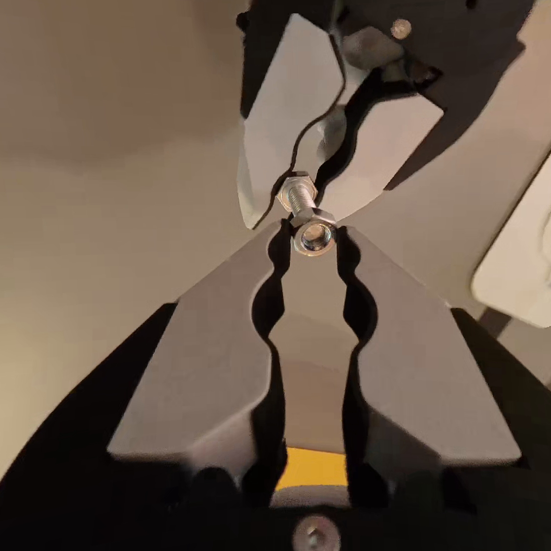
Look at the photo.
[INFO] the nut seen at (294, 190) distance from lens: 16.7 cm
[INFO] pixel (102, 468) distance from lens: 6.5 cm
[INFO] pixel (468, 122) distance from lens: 14.9 cm
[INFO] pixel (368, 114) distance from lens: 14.8 cm
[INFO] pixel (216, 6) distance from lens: 24.3 cm
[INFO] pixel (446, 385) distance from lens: 7.3 cm
